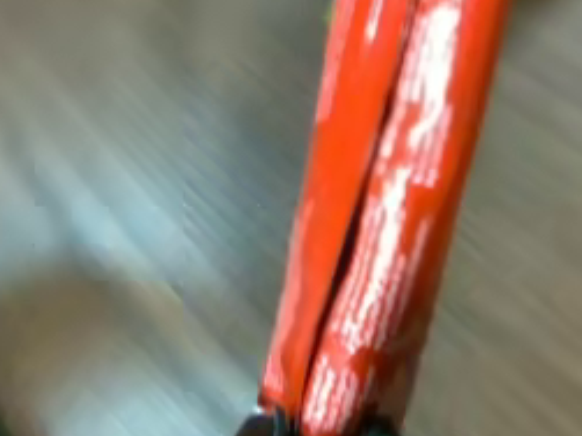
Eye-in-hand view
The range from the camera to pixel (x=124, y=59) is 0.365m.
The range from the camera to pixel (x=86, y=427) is 0.354m.
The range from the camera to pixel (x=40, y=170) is 0.384m.
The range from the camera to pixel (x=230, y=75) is 0.335m.
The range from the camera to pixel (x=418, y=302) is 0.087m.
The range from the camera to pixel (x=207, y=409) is 0.325m.
